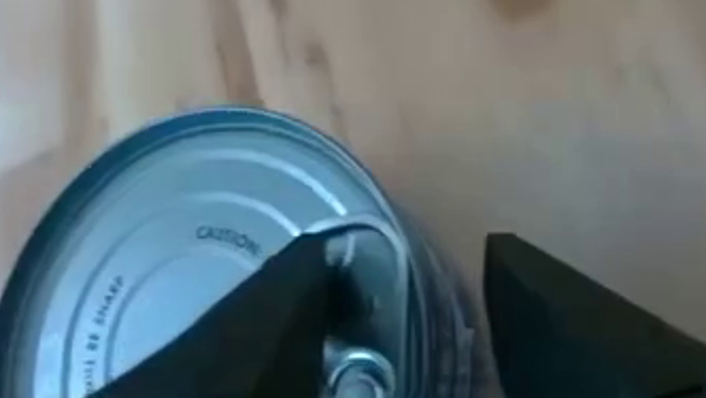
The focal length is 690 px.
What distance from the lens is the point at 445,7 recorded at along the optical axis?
0.15 metres

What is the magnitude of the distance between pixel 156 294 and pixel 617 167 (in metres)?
0.08

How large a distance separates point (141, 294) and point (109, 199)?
1.8 cm

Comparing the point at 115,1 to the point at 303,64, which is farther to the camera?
the point at 115,1

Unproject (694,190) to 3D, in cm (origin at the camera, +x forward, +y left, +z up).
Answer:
(11.8, -5.9, 0.2)

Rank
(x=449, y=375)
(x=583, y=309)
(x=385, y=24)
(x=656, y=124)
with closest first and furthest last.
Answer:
1. (x=583, y=309)
2. (x=449, y=375)
3. (x=656, y=124)
4. (x=385, y=24)

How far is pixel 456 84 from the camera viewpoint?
14.0 centimetres

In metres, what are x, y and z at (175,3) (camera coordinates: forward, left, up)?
(0.176, 0.046, 0.051)

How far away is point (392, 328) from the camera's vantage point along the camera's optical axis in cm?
9.7

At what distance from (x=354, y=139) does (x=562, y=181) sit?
44 millimetres

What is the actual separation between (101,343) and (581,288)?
76mm

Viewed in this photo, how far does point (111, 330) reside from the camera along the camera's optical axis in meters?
0.11

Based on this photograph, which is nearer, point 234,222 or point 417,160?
point 234,222

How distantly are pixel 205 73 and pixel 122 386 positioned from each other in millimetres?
115

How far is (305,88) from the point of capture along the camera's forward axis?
15.4 centimetres

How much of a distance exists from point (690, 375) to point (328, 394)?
4.8 cm

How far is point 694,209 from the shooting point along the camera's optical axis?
0.12 metres

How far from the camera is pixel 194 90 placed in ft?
0.55

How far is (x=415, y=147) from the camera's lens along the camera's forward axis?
140 mm

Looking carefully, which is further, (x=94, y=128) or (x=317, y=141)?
(x=94, y=128)

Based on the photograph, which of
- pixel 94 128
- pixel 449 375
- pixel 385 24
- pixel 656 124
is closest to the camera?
pixel 449 375

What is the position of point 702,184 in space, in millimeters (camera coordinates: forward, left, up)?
(118, -60, 3)

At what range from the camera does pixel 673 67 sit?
0.12 m
